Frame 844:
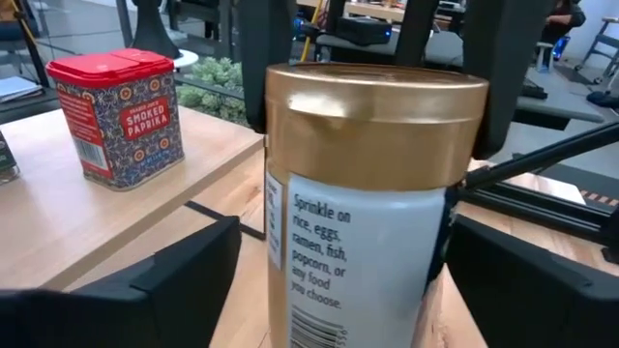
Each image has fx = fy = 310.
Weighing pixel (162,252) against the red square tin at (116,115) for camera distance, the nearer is pixel (162,252).
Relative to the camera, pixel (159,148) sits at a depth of 9.2 in.
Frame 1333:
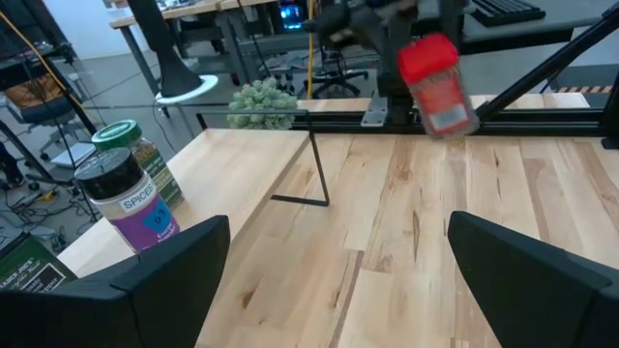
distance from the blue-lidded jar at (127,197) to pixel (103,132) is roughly 4.3 in
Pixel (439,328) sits 13.6 in from the camera.
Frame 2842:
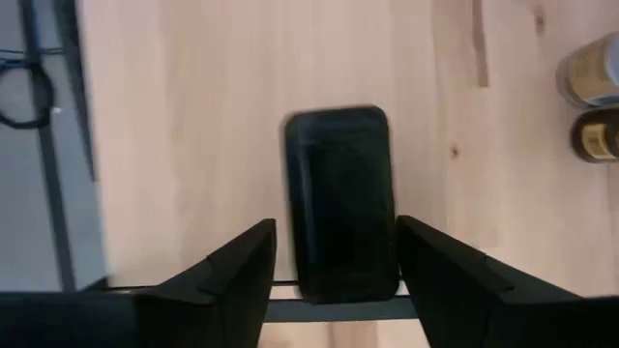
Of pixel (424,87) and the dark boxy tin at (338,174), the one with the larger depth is pixel (424,87).
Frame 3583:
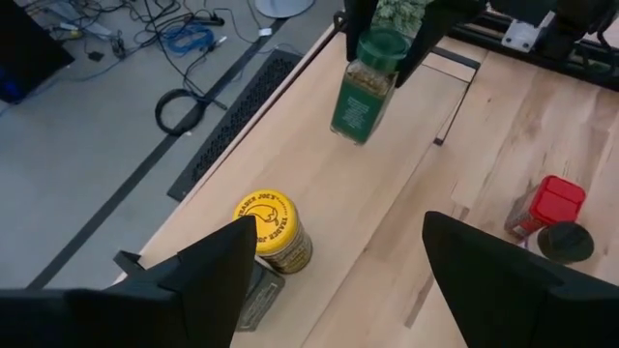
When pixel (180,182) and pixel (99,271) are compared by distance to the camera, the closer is pixel (180,182).
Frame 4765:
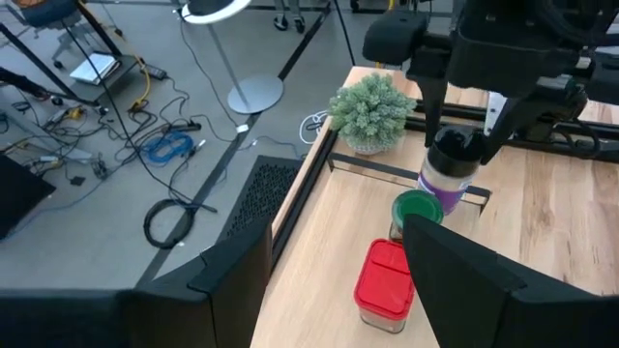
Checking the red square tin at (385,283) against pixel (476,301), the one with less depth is pixel (476,301).
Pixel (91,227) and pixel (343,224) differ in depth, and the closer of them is pixel (343,224).
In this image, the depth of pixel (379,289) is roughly 10.6 in.
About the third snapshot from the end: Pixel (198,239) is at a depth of 7.0 in.
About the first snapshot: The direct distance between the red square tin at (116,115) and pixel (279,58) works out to 5.8 in.
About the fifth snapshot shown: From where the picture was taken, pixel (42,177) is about 79.4 in away.
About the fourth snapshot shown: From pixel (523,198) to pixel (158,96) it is 72.9 in.
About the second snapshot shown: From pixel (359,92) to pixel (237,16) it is 44.2 in.
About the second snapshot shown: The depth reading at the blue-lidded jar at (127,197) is 9.9 in.
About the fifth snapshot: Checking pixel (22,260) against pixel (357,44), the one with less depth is pixel (22,260).
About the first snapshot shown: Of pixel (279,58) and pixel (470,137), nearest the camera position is pixel (470,137).
